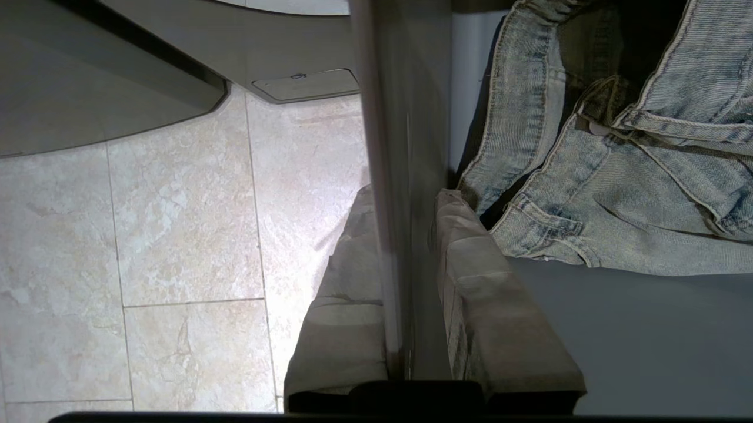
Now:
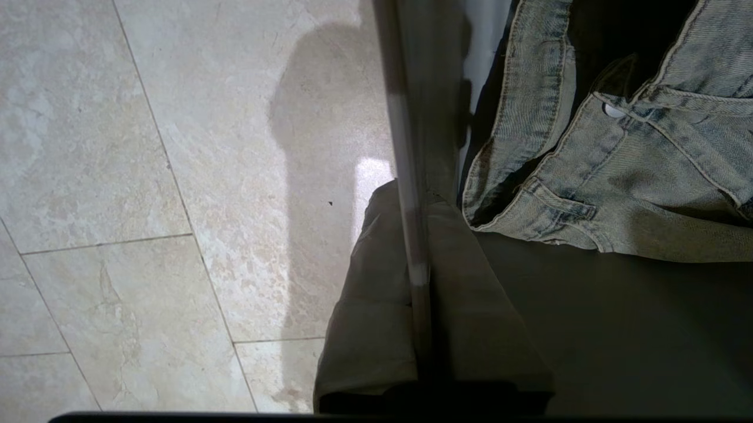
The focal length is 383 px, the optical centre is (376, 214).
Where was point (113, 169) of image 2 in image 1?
[216, 245]
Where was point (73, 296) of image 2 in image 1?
[152, 346]
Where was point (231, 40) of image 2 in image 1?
[320, 167]
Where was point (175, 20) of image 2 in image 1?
[286, 153]
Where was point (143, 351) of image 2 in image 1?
[196, 401]
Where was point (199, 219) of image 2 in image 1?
[272, 287]
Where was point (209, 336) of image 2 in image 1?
[257, 390]
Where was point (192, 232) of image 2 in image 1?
[264, 297]
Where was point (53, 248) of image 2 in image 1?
[150, 303]
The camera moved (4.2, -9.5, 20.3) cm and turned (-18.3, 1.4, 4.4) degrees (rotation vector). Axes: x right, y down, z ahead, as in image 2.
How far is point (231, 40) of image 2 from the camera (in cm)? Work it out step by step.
Match in image 1: (320, 167)
Lens distortion: small
With the camera's turn undone = (320, 167) rotated by (18.3, -1.4, -4.4) degrees = (296, 38)
Disparity in x = 296 - 231 = 65 px
Pixels from centre = 296 - 376 = -80 px
Depth = (focal length · move right - pixels from centre · move ahead) / disparity = (383 · 4.2 - (-80) · 20.3) / 65 = (1608.6 - (-1624)) / 65 = 3232.6 / 65 = 49.7 cm
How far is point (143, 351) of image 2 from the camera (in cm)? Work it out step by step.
Match in image 1: (196, 401)
Lens distortion: small
With the camera's turn undone = (196, 401) rotated by (18.3, -1.4, -4.4) degrees = (212, 279)
Disparity in y = 279 - 351 = -72 px
Pixels from centre = 279 - 214 = 65 px
Depth = (focal length · move down - pixels from centre · move ahead) / disparity = (383 · (-9.5) - 65 · 20.3) / (-72) = (-3638.5 - 1319.5) / (-72) = -4958 / (-72) = 68.9 cm
